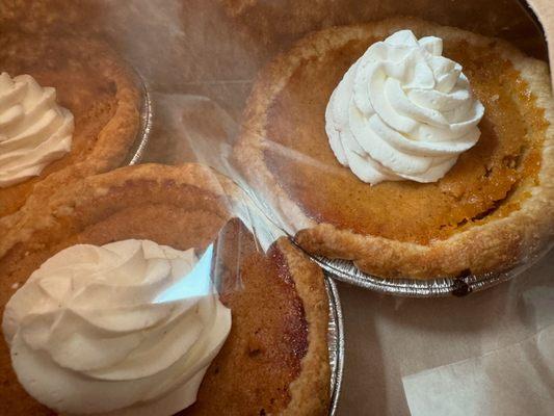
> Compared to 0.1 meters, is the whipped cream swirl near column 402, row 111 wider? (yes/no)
no
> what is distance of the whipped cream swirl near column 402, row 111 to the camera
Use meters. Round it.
0.31 meters
